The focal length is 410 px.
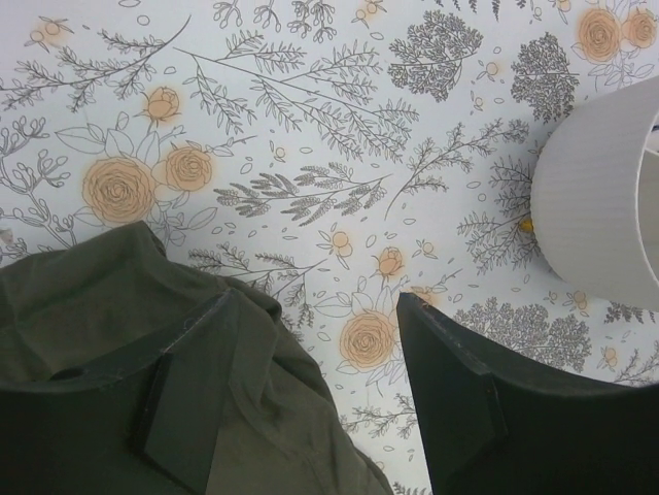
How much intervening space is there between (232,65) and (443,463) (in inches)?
9.21

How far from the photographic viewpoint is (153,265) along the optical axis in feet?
0.69

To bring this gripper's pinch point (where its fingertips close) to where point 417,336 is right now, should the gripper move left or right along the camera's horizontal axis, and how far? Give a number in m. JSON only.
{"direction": "right", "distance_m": 0.030}

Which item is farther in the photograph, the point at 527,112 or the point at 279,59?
the point at 527,112

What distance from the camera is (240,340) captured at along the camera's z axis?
0.21m

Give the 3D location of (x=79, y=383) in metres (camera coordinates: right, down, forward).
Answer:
(-0.040, 0.022, 0.066)

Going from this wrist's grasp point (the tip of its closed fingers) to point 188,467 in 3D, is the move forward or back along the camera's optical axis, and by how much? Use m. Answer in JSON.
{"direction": "back", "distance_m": 0.053}

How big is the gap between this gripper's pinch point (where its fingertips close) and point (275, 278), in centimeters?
11.2

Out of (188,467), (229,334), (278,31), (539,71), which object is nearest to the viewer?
(188,467)

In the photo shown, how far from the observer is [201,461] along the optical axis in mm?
106

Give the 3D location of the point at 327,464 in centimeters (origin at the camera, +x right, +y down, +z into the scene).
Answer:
(0.4, 13.0, 24.4)

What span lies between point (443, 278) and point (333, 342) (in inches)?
3.55

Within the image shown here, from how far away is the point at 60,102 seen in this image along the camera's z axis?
0.22 m

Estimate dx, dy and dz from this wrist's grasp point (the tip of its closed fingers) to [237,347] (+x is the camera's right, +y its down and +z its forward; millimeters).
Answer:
(-43, 32, 62)

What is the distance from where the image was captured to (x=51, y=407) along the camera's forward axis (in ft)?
0.16

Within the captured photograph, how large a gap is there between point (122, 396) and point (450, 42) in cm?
29.4

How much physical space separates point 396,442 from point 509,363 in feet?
0.77

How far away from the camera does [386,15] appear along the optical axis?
263 mm

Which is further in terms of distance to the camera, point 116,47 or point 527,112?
point 527,112

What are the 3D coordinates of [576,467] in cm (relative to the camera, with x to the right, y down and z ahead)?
(3.3, 2.8, 5.2)

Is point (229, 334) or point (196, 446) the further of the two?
point (229, 334)

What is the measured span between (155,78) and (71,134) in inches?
2.24

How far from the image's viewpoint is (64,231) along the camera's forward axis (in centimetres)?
22.8

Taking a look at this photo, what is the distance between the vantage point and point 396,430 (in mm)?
286

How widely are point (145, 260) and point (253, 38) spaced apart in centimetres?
14.7

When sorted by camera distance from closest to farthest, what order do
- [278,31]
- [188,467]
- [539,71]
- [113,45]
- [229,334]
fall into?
[188,467] → [229,334] → [113,45] → [278,31] → [539,71]

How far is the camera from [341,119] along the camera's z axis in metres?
0.26
